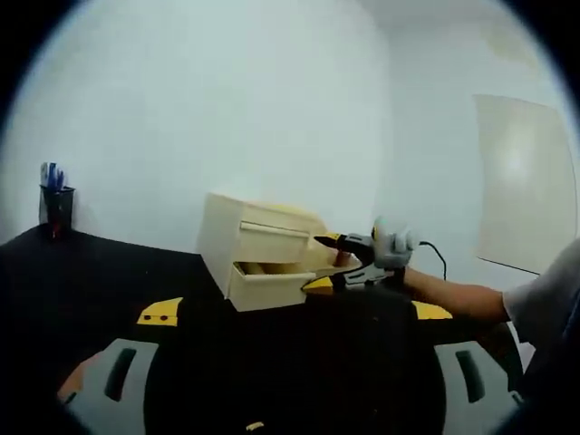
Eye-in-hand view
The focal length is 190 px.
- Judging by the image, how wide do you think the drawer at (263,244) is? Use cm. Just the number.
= 6
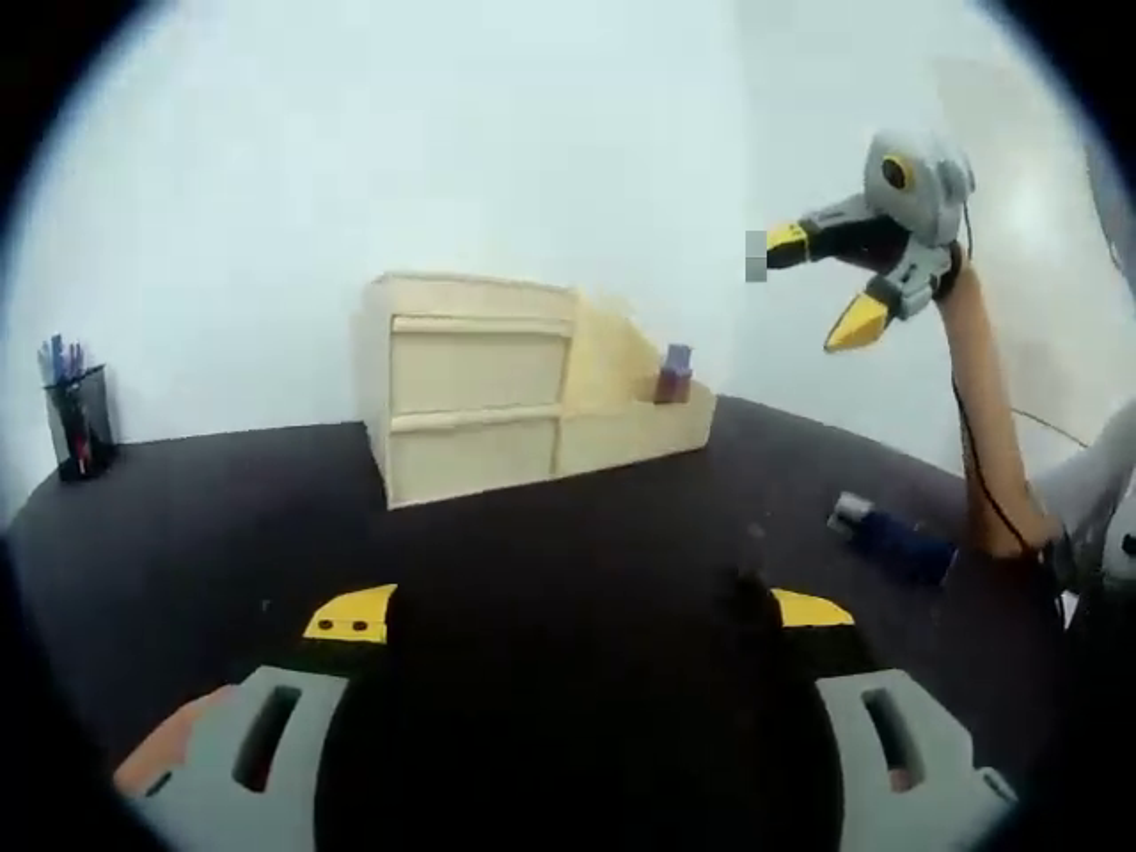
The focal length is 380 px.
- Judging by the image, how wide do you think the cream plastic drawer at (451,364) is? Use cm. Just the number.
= 6
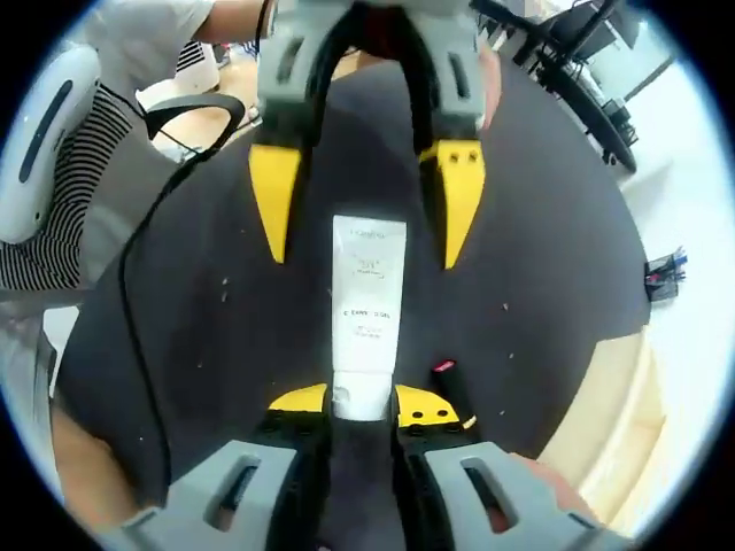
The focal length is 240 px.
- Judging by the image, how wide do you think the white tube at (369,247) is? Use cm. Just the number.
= 3
